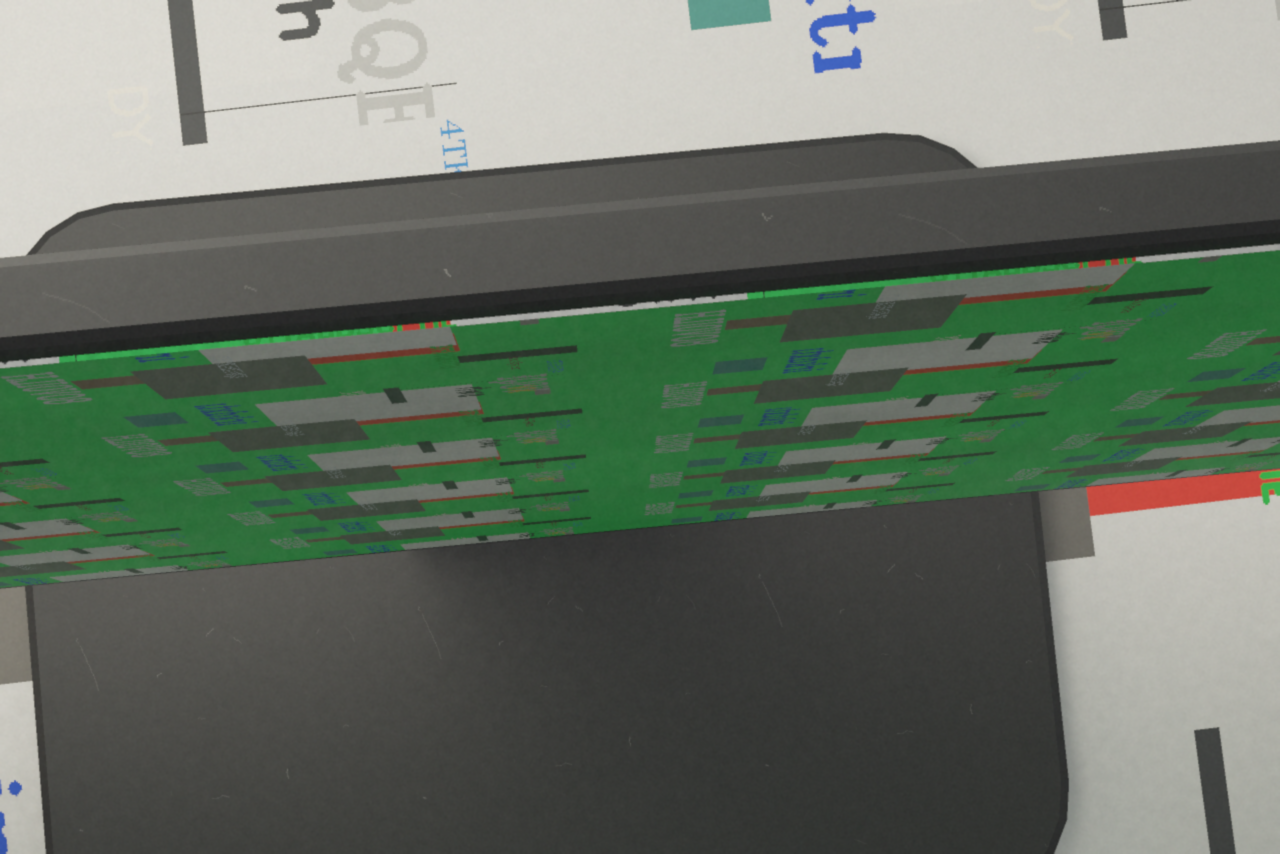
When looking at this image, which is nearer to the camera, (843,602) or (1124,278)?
(1124,278)

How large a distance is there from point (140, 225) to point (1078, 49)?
0.210 m

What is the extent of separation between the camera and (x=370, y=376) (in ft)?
1.095

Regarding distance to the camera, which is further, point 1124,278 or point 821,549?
point 821,549

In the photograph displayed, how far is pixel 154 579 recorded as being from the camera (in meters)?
0.736

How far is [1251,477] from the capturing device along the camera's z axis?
75.0 cm

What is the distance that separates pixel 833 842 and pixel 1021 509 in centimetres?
8.2

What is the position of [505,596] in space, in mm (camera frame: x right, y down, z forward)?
(-29, 36, 736)

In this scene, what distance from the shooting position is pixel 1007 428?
0.468 metres

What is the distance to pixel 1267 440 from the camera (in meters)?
0.538

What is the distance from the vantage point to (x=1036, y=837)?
73.2cm

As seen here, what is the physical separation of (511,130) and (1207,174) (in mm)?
470

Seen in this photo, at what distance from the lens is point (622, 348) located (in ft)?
1.084

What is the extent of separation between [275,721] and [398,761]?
0.091 feet

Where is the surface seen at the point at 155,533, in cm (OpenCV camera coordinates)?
(-7.3, 1.6, 51.2)

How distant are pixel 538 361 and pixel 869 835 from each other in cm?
41.2

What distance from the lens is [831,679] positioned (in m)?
0.735

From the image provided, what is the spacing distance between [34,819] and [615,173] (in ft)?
0.618

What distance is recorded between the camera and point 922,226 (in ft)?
0.963

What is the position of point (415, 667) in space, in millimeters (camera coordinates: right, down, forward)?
(-48, 52, 734)
